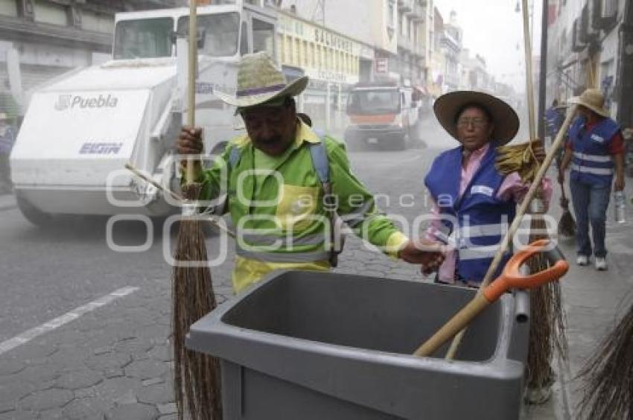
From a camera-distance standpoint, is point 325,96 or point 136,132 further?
point 325,96

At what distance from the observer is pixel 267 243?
93.3 inches

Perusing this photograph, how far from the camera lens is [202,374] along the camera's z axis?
222cm

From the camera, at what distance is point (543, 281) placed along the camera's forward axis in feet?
4.32

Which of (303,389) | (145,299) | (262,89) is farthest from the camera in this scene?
(145,299)

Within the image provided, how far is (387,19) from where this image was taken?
23.1 meters

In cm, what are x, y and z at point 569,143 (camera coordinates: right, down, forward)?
(245, -65, 571)

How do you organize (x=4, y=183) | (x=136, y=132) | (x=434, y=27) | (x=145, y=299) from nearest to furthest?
(x=145, y=299) → (x=136, y=132) → (x=4, y=183) → (x=434, y=27)

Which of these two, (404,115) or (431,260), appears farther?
(404,115)

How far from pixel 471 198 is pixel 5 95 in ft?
39.9

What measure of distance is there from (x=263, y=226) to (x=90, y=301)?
3.14 meters

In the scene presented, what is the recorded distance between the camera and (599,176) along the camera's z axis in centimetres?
540

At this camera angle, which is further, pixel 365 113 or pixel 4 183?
pixel 365 113

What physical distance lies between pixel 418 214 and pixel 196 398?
21.9ft

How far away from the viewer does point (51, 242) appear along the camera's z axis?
23.2 feet

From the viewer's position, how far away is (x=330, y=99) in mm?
25812

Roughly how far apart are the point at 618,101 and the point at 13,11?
14.0 meters

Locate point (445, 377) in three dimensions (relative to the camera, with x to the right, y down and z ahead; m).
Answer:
(0.25, 0.32, 1.14)

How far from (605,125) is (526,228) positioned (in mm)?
3027

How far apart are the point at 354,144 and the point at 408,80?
18.2 meters

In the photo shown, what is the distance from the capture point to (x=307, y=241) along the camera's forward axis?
7.79ft

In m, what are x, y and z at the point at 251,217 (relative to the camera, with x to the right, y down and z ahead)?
(-0.27, 0.03, 2.41)

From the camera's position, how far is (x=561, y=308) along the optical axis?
3123mm
